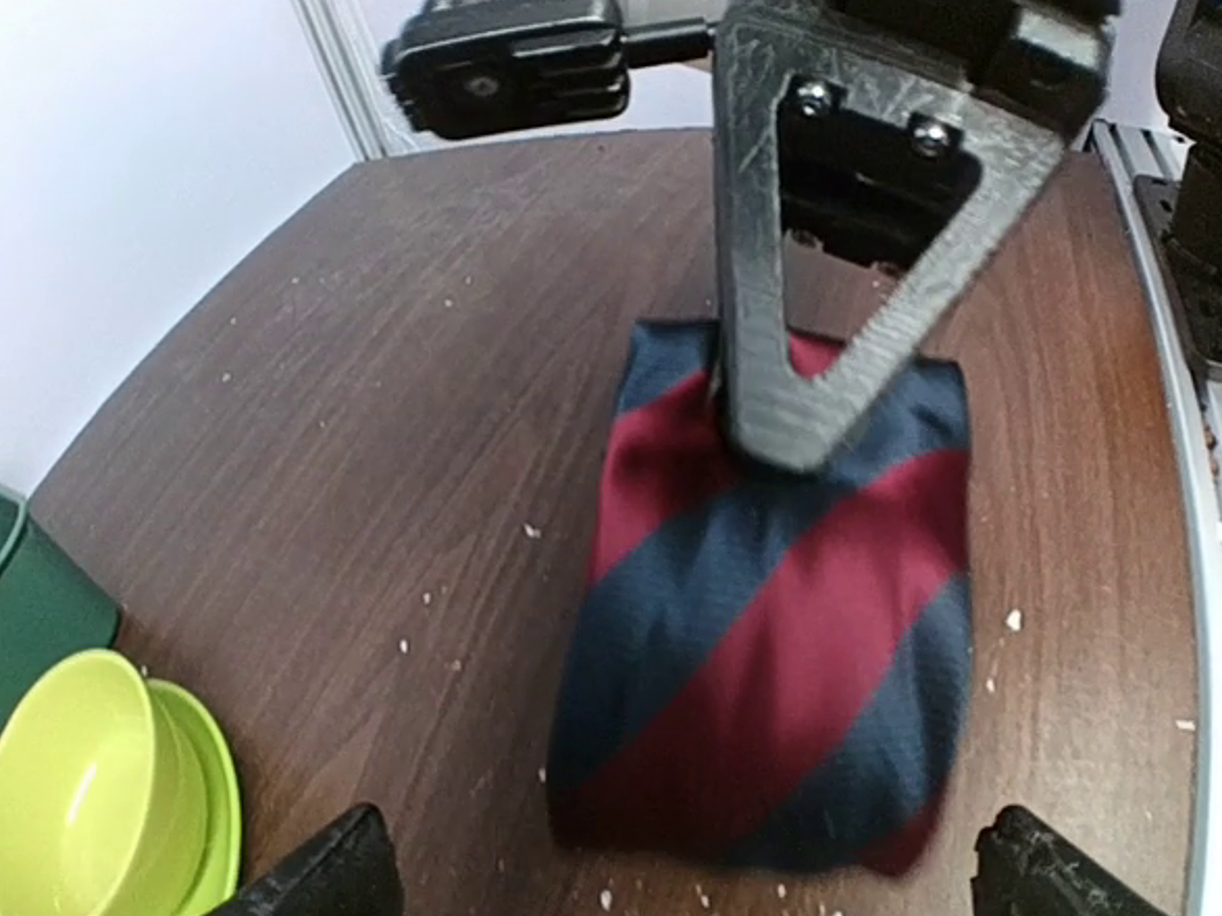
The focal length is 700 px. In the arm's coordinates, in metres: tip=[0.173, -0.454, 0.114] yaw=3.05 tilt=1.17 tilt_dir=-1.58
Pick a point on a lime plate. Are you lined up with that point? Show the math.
Lime plate: at (219, 867)
Going straight down, the gripper lands at: (687, 856)
Offset right in the picture ≈ -0.179 m
Offset up in the picture ≈ 0.002 m
Picture right, in the arm's axes = (cos(yaw), sin(yaw)) = (cos(3.05), sin(3.05)) = (-0.996, 0.091)
Picture up, in the arm's axes = (-sin(yaw), cos(yaw)) = (-0.091, -0.996)
Move = offset right × picture right + offset up × picture up = -0.179 × (-0.996, 0.091) + 0.002 × (-0.091, -0.996) = (0.178, -0.018) m
New position = tip + move = (0.173, -0.454) + (0.178, -0.018) = (0.351, -0.472) m
Length of the move = √(0.178² + (-0.018)²) = 0.179 m
Lined up (within 0.02 m)? 0.179 ≥ 0.02, so no
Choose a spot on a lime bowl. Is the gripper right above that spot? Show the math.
Lime bowl: at (100, 783)
Going straight down, the gripper lands at: (687, 856)
Offset right in the picture ≈ -0.258 m
Offset up in the picture ≈ 0.021 m
Picture right, in the arm's axes = (cos(yaw), sin(yaw)) = (cos(3.05), sin(3.05)) = (-0.996, 0.091)
Picture up, in the arm's axes = (-sin(yaw), cos(yaw)) = (-0.091, -0.996)
Move = offset right × picture right + offset up × picture up = -0.258 × (-0.996, 0.091) + 0.021 × (-0.091, -0.996) = (0.255, -0.044) m
New position = tip + move = (0.173, -0.454) + (0.255, -0.044) = (0.428, -0.498) m
Length of the move = √(0.255² + (-0.044)²) = 0.259 m
Lined up (within 0.02 m)? 0.259 ≥ 0.02, so no
